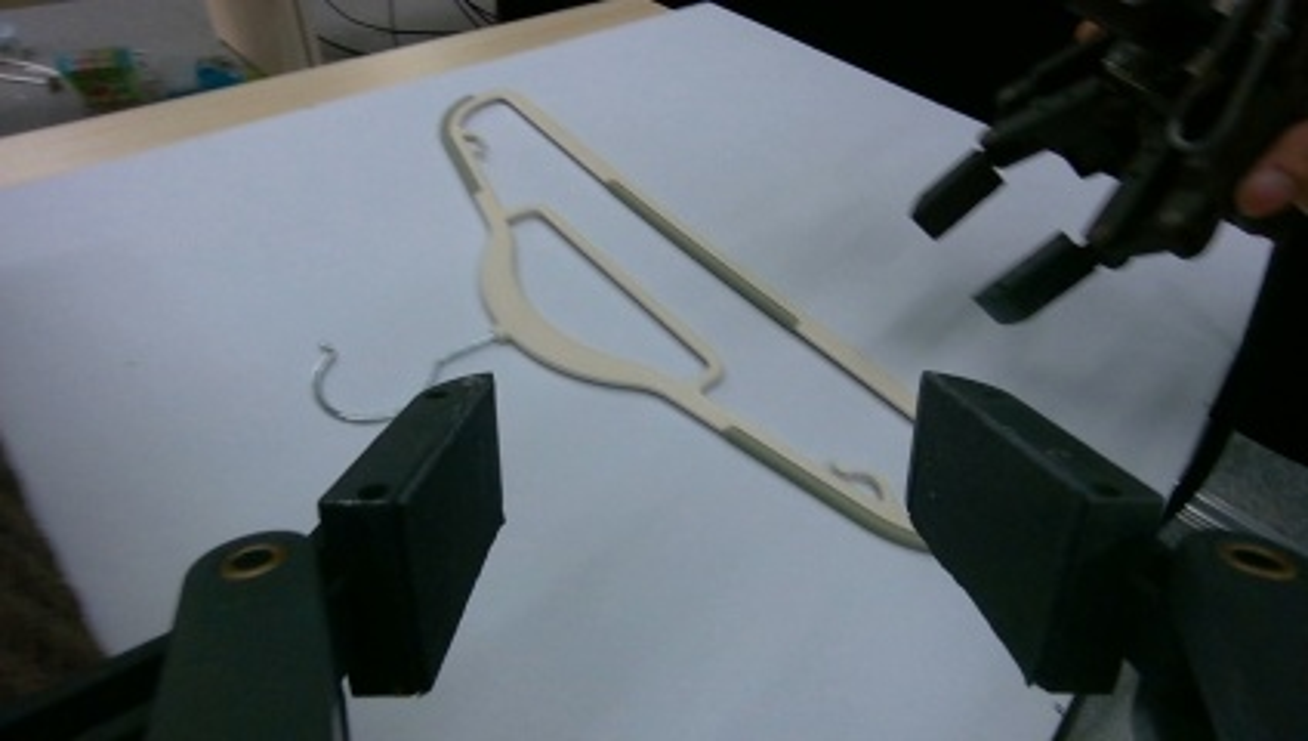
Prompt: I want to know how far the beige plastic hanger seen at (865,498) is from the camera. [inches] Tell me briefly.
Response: That's 10.4 inches.

